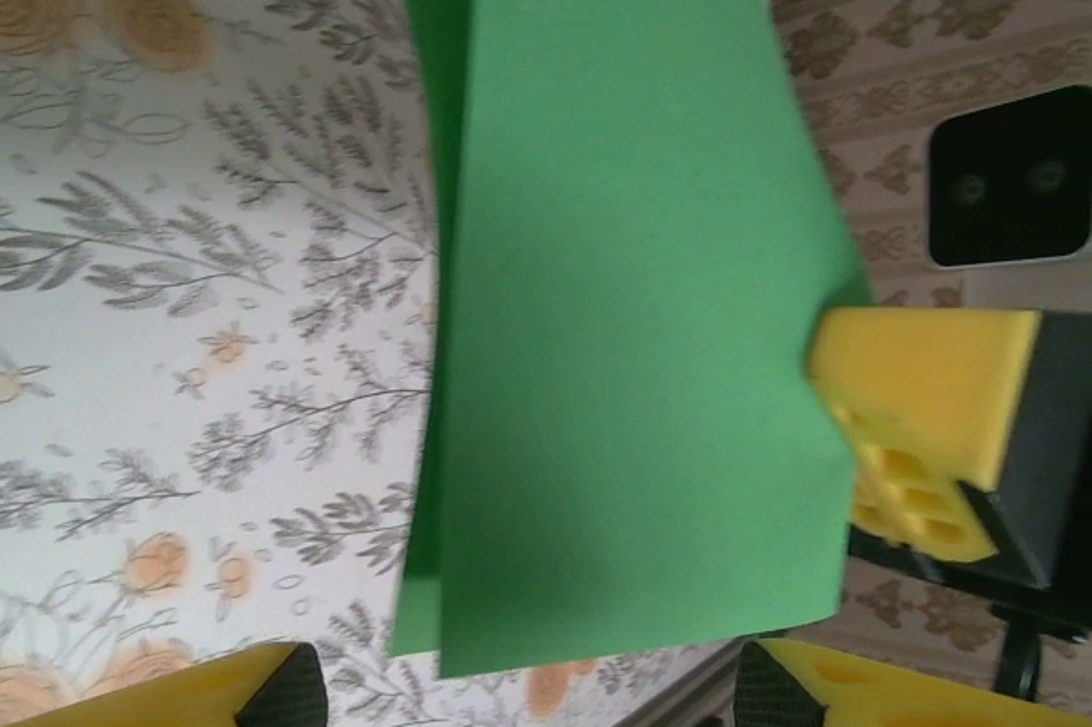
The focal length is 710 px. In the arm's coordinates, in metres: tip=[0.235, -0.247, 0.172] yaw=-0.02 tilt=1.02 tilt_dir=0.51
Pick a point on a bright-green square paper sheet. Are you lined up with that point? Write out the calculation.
Bright-green square paper sheet: at (639, 466)
Spot straight below the gripper: (492, 663)
Gap right in the image ≈ 0.024 m
Gap up in the image ≈ 0.025 m
Image right, in the arm's axes = (cos(yaw), sin(yaw)) = (cos(-0.02), sin(-0.02)) = (1.000, -0.020)
Image up, in the arm's axes = (-sin(yaw), cos(yaw)) = (0.020, 1.000)
Move = gap right · image right + gap up · image up = 0.024 · (1.000, -0.020) + 0.025 · (0.020, 1.000) = (0.025, 0.025) m
New position = tip + move = (0.235, -0.247) + (0.025, 0.025) = (0.260, -0.222) m
Distance to move = √(0.025² + 0.025²) = 0.035 m
Lined up (within 0.02 m)? 0.035 ≥ 0.02, so no
